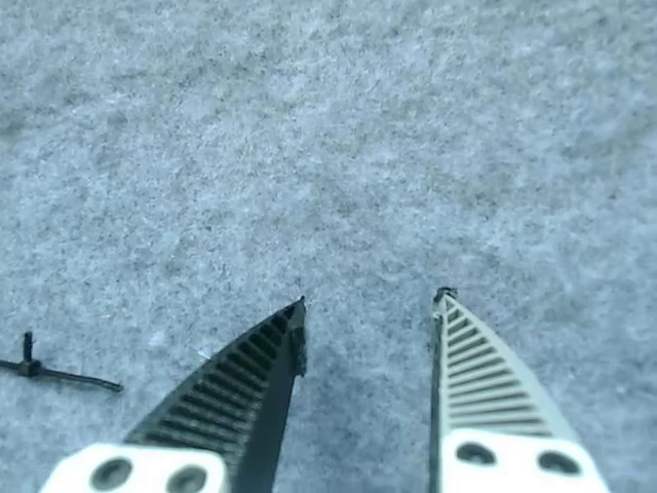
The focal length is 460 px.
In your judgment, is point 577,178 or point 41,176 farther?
point 41,176

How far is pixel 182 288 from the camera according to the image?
0.14 metres

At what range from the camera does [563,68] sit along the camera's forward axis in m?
0.13

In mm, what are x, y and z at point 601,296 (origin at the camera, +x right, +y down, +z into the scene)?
(69, 12, 118)

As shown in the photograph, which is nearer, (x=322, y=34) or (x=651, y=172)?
(x=651, y=172)

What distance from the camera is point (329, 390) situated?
129 millimetres

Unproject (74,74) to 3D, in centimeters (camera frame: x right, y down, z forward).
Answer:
(-9.2, -6.3, 16.9)

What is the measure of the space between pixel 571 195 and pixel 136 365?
0.14m

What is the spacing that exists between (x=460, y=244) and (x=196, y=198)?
8.3 centimetres

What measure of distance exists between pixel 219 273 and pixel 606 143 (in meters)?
0.12

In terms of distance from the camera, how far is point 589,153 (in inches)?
4.89

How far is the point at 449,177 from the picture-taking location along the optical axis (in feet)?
0.43

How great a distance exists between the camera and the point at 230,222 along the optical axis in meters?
0.14

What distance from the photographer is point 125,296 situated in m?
0.15

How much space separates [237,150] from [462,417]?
0.10 meters

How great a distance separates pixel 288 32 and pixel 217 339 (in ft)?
0.33

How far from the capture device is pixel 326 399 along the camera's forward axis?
0.422ft

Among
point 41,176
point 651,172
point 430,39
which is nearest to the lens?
point 651,172

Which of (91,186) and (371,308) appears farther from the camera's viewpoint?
(91,186)

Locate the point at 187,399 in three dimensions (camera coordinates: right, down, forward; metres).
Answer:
(-0.027, 0.029, 0.089)

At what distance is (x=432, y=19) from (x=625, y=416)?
121mm

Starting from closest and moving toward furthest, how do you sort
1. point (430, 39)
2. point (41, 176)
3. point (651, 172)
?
1. point (651, 172)
2. point (430, 39)
3. point (41, 176)

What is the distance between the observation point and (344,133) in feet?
0.46
